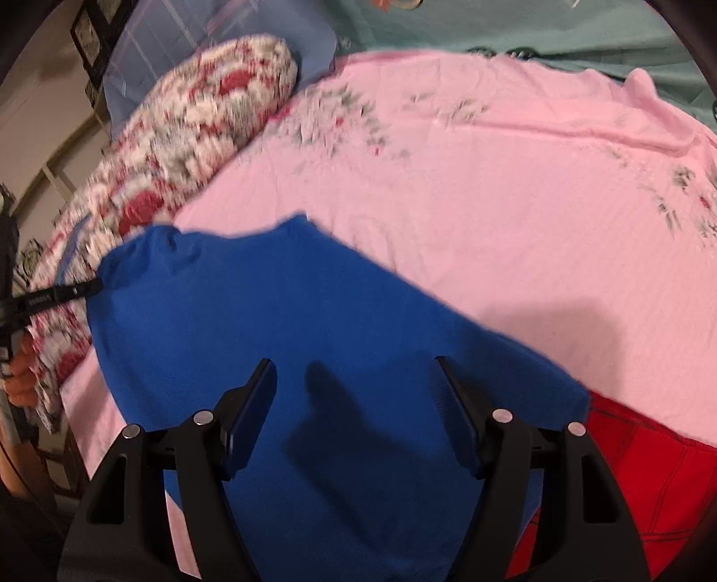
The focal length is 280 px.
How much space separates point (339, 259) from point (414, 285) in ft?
0.171

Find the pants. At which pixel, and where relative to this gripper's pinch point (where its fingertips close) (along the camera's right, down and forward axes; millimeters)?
[277, 340], offset (-48, -8, 31)

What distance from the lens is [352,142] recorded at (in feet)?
0.881

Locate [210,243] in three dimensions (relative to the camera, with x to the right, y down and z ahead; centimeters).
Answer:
(-13.7, -4.6, 23.4)

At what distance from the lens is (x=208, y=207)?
324 mm

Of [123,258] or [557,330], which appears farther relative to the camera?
[123,258]

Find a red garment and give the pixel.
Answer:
(636, 482)

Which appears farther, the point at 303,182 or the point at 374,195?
the point at 303,182

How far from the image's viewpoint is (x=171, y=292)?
21.2 centimetres

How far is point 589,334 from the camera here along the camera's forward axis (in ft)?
0.353

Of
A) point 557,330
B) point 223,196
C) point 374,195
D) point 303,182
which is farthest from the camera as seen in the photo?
point 223,196

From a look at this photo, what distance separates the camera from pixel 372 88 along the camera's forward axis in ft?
1.040

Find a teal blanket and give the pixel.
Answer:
(515, 32)

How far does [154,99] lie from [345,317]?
74.4cm

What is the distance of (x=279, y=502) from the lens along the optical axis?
0.358 feet

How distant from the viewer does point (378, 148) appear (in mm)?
248

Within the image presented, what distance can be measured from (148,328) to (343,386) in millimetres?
189

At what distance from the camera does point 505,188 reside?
6.84 inches

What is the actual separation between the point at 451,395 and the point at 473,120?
261 millimetres

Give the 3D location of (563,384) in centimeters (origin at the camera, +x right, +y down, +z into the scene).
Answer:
(9.7, 4.3, 9.6)
